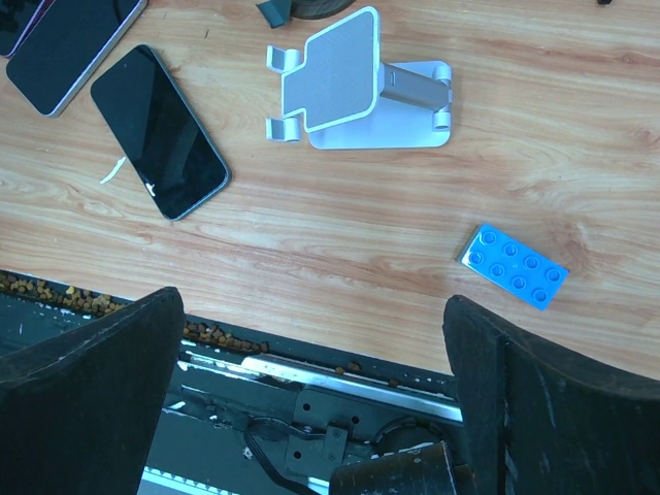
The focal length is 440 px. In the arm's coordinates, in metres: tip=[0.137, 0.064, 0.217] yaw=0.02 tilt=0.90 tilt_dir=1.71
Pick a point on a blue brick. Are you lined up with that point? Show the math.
Blue brick: at (498, 257)
Going straight down, the gripper lands at: (364, 269)
Offset right in the image ~ 0.094 m
Offset up in the image ~ 0.010 m
Image right, in the arm's axes = (cos(yaw), sin(yaw)) = (cos(0.02), sin(0.02)) = (1.000, 0.020)
Image up, in the arm's axes = (-sin(yaw), cos(yaw)) = (-0.020, 1.000)
Move = offset right * image right + offset up * image up = 0.094 * (1.000, 0.020) + 0.010 * (-0.020, 1.000) = (0.094, 0.012) m
Goal = tip + move = (0.137, 0.064) + (0.094, 0.012) = (0.231, 0.076) m
Length of the move = sqrt(0.094**2 + 0.012**2) = 0.095 m
Lined up (within 0.02 m)? 0.095 >= 0.02, so no
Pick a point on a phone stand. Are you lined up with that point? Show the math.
Phone stand: at (373, 103)
Going straight down, the gripper lands at: (364, 269)
Offset right in the image ~ 0.015 m
Offset up in the image ~ 0.101 m
Image right, in the arm's axes = (cos(yaw), sin(yaw)) = (cos(0.02), sin(0.02)) = (1.000, 0.020)
Image up, in the arm's axes = (-sin(yaw), cos(yaw)) = (-0.020, 1.000)
Move = offset right * image right + offset up * image up = 0.015 * (1.000, 0.020) + 0.101 * (-0.020, 1.000) = (0.013, 0.101) m
Goal = tip + move = (0.137, 0.064) + (0.013, 0.101) = (0.150, 0.165) m
Length of the move = sqrt(0.013**2 + 0.101**2) = 0.102 m
Lined up (within 0.02 m)? 0.102 >= 0.02, so no
